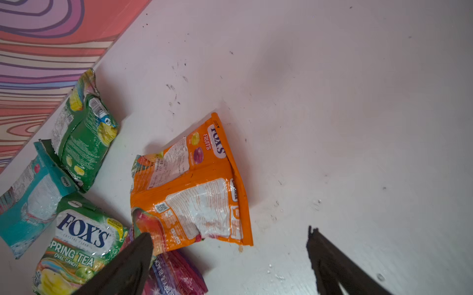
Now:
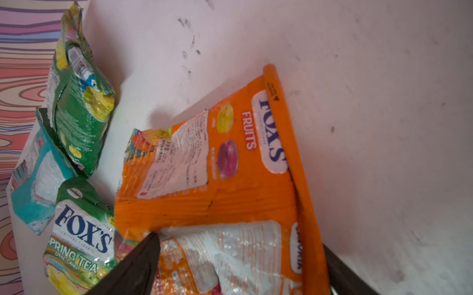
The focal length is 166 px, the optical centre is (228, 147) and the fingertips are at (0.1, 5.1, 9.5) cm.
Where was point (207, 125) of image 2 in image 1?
[186, 143]
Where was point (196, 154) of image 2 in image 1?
[182, 158]
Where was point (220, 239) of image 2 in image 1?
[198, 200]
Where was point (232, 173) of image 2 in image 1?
[201, 161]
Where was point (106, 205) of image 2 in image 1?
[102, 211]
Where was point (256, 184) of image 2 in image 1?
[212, 163]
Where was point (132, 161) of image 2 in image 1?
[139, 172]
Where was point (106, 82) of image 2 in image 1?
[115, 119]
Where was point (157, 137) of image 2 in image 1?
[154, 157]
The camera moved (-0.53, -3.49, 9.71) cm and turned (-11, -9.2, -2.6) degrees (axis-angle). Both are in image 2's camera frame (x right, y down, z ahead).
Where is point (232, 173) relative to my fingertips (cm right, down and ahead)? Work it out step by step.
Same point in image 1: (201, 161)
Lens distortion: small
With the camera's turn undone = (201, 161) rotated by (11, 9.2, 2.6) degrees = (228, 128)
Parallax in y = 128 - 173 = -45 px
Pixels from centre = 128 - 147 = -19 px
Depth = (focal length × move down - pixels from centre × move ahead) / parallax = (166 × (-3.49) - (-19) × 9.71) / (-45) = (-579.34 - (-184.49)) / (-45) = -394.85 / (-45) = 8.8 cm
Right of the camera = (x - centre x) × depth / focal length = (232 - 228) × 8.8 / 166 = 0.2 cm
Down from the camera = (y - centre y) × depth / focal length = (173 - 147) × 8.8 / 166 = 1.4 cm
Offset = (right, down, depth) - fingertips = (0.2, 1.4, 8.8) - (0.1, 5.1, 9.5) = (0.1, -3.7, -0.7) cm
Between the fingers? no
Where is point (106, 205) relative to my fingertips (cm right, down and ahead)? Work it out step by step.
Same point in image 1: (102, 211)
Lens distortion: small
With the camera's turn undone = (102, 211) rotated by (11, 9.2, 2.6) degrees = (143, 168)
Parallax in x = 143 - 106 = 37 px
Pixels from centre = 143 - 228 = -85 px
Depth = (focal length × move right - pixels from centre × move ahead) / parallax = (166 × (-0.53) - (-85) × 9.71) / 37 = (-87.98 - (-825.35)) / 37 = 737.37 / 37 = 19.9 cm
Right of the camera ≈ -14.7 cm
Down from the camera ≈ 6.5 cm
Offset = (right, down, depth) - fingertips = (-14.7, 6.5, 19.9) - (0.1, 5.1, 9.5) = (-14.8, 1.4, 10.4) cm
Between the fingers? no
